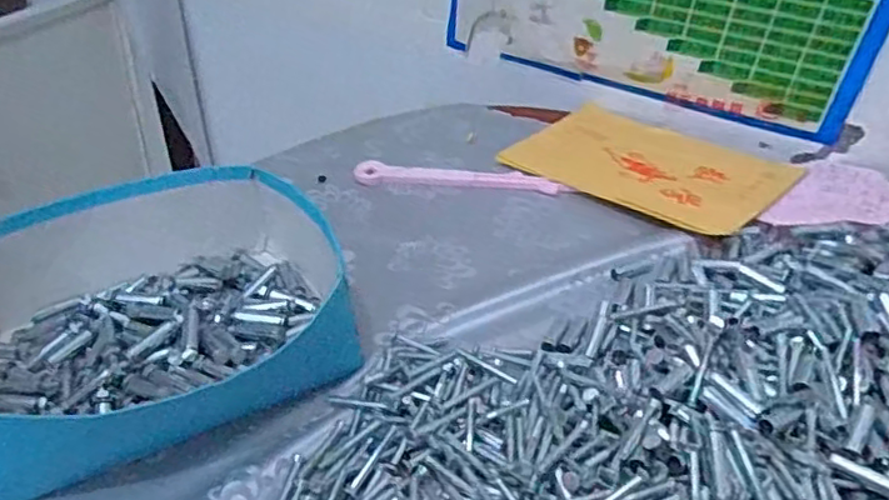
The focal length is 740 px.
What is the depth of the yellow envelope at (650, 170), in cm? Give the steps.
Endpoints: (498, 155), (803, 172)
Physical size ~ 32.7 cm
Apparent size = sqrt((803 - 498)**2 + (172 - 155)**2) = 305 px
Distance = focal length * physical size / apparent size = 740 * 32.7 / 305 = 79.3 cm
